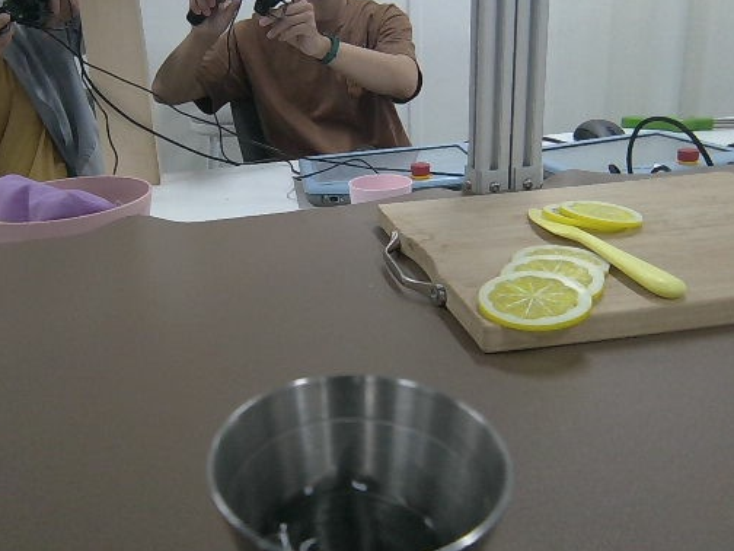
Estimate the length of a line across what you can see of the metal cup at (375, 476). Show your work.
Real span ≈ 8.9 cm
Edges: (208, 476), (511, 476)
Span in pixels = 511 - 208 = 303 px
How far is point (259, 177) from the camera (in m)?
1.201
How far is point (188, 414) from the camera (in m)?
0.326
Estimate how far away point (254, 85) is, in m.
1.574
